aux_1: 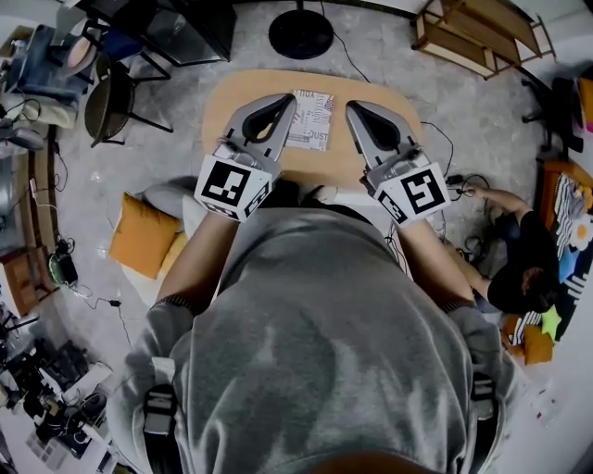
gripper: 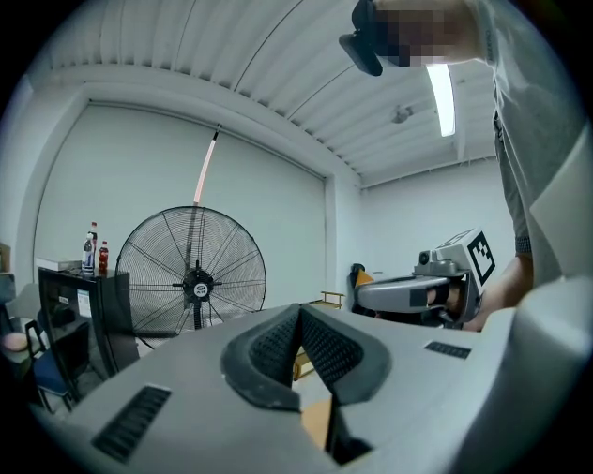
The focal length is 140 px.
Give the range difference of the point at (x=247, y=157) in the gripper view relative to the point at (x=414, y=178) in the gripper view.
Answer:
around -0.51 m
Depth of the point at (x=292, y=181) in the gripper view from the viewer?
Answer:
around 1.91 m
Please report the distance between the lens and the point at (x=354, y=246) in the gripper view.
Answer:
around 2.37 m
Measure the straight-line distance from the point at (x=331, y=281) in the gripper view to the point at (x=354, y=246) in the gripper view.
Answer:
around 0.81 m
